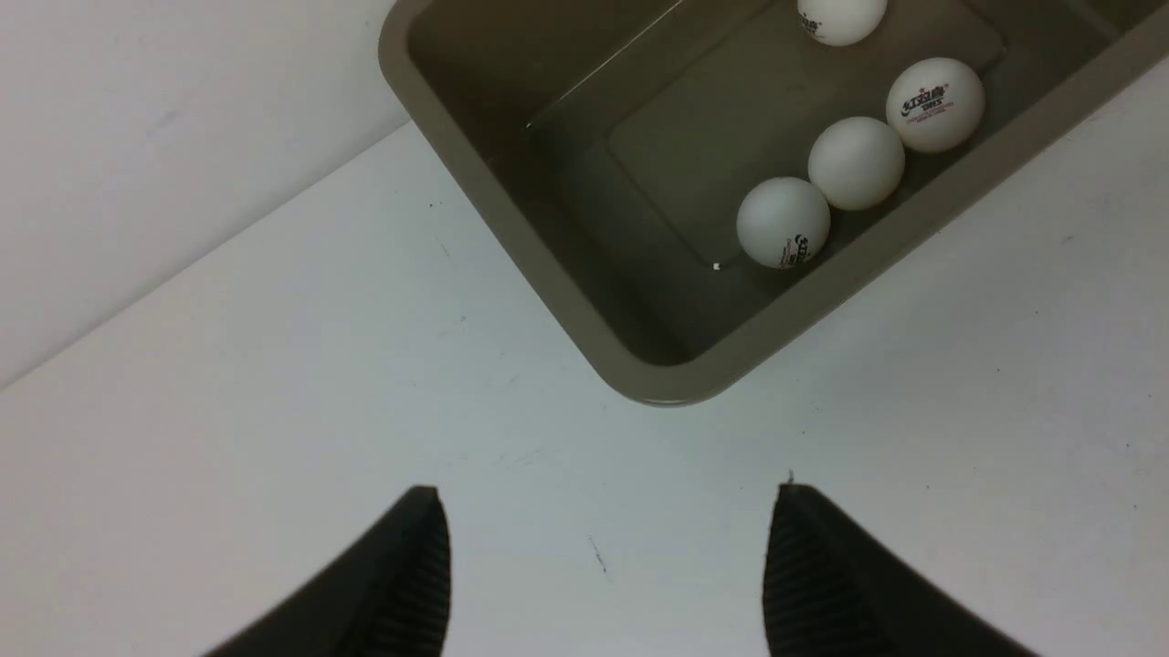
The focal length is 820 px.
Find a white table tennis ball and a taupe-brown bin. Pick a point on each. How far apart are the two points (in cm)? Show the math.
White table tennis ball: pixel (935, 108), depth ≈ 34.8 cm
Taupe-brown bin: pixel (610, 112), depth ≈ 41.6 cm
Difference across the image ≈ 13.6 cm
Depth difference = 41.6 - 34.8 = 6.8 cm
Total distance = sqrt(difference across the image^2 + depth difference^2) = sqrt(13.6^2 + 6.8^2) = 15.2 cm
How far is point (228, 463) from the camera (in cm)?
41.8
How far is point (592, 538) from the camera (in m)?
0.364
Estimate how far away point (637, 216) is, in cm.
39.7
